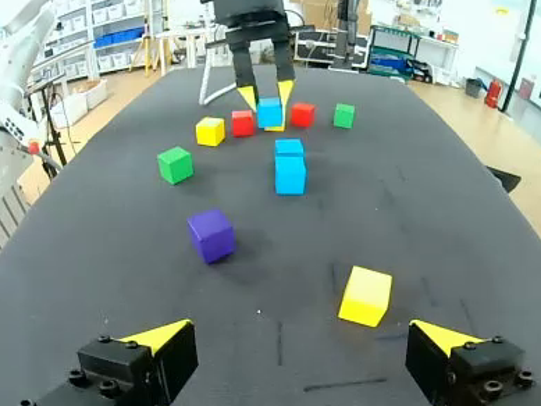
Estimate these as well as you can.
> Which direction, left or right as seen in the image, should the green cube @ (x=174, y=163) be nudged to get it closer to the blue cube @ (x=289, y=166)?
right
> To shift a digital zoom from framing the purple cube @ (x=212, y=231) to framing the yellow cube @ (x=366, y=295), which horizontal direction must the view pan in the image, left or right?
right
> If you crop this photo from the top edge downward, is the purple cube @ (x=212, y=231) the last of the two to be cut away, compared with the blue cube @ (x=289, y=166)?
yes
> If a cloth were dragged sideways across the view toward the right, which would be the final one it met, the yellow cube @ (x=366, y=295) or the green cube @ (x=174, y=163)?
the yellow cube
